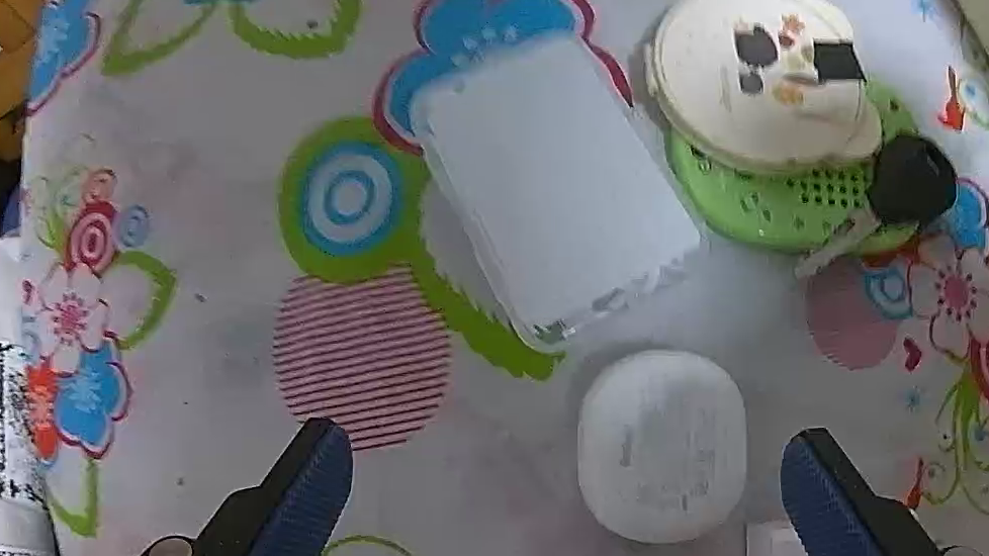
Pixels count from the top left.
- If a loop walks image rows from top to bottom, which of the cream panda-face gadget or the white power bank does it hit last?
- The white power bank
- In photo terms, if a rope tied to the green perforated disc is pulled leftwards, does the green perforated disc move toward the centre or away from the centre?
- Toward the centre
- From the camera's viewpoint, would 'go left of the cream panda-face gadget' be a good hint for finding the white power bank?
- Yes
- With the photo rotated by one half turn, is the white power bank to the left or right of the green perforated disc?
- Right
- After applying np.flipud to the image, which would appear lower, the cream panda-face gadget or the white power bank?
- The cream panda-face gadget
